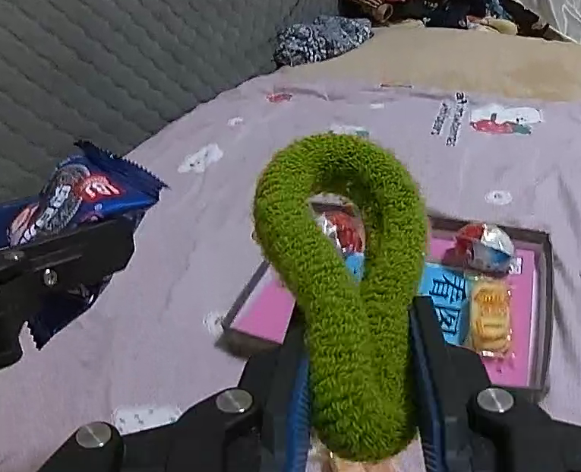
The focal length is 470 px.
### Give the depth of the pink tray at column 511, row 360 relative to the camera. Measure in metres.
roughly 0.380 metres

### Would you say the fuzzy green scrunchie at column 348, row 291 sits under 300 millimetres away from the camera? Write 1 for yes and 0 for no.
1

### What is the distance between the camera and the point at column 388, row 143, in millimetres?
roughly 749 millimetres

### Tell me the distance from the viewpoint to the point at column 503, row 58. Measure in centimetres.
roughly 116.8 centimetres

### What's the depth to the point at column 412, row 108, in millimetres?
roughly 869 millimetres

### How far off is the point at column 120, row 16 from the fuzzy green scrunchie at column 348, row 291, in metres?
roughly 0.961 metres

